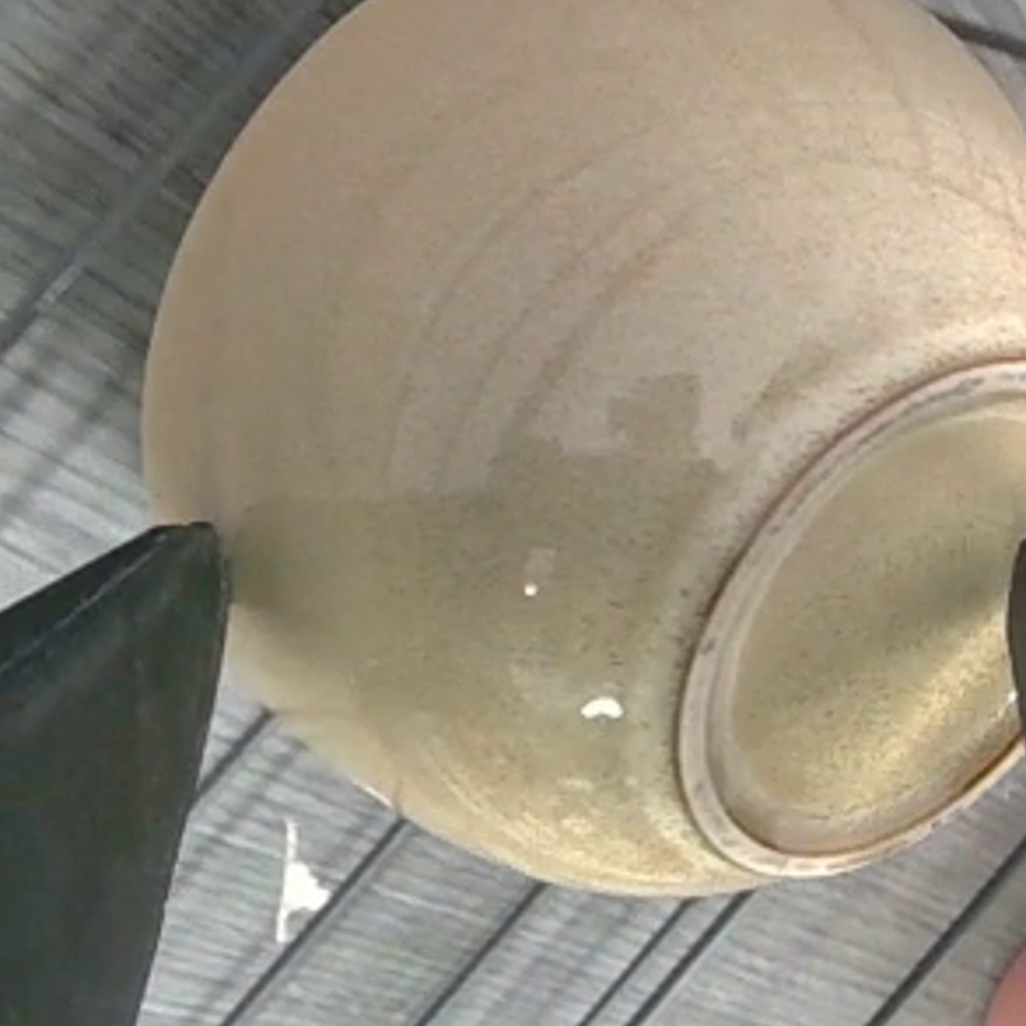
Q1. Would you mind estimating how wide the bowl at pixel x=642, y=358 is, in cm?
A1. Roughly 8.6 centimeters.

